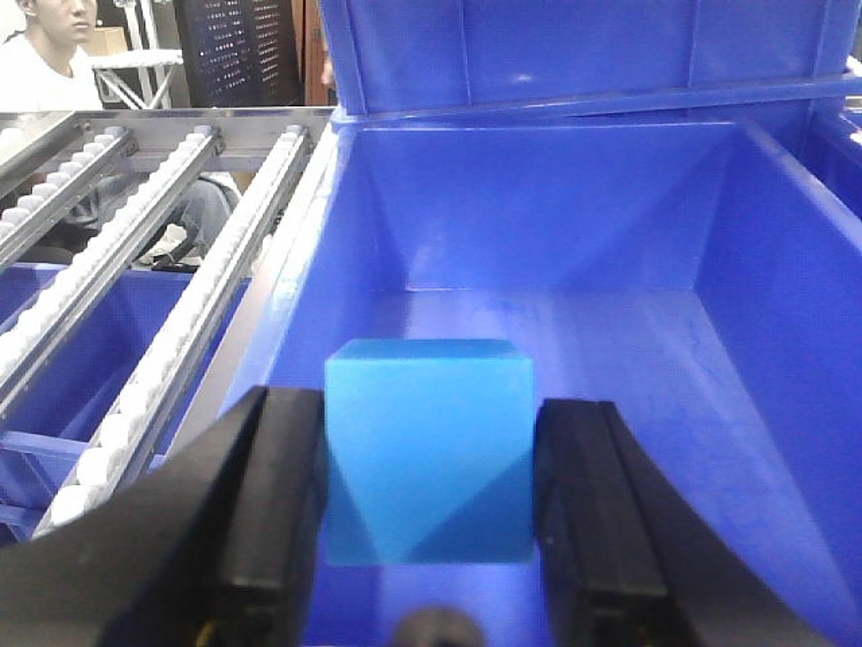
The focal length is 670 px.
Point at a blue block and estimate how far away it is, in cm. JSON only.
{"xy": [424, 450], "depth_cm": 10.8}
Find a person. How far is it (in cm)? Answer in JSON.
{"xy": [49, 49], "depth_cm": 174.9}
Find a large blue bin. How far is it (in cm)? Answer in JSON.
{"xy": [566, 228], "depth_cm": 61.1}
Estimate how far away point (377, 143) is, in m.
0.587
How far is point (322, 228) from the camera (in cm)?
43.9
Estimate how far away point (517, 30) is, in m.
0.565
